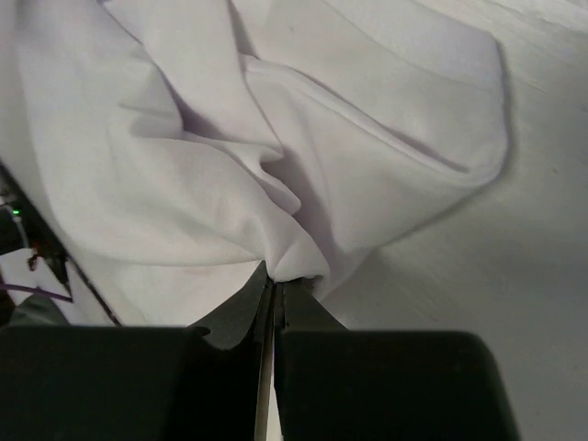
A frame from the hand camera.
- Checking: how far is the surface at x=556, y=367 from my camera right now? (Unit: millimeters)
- 115 mm
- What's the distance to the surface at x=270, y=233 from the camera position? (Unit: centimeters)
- 13.0 cm
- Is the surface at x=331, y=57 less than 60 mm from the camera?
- no
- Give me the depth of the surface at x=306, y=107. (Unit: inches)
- 5.3 in
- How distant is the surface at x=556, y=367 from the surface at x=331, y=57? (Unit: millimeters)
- 128 mm
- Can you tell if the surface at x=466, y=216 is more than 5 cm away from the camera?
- yes
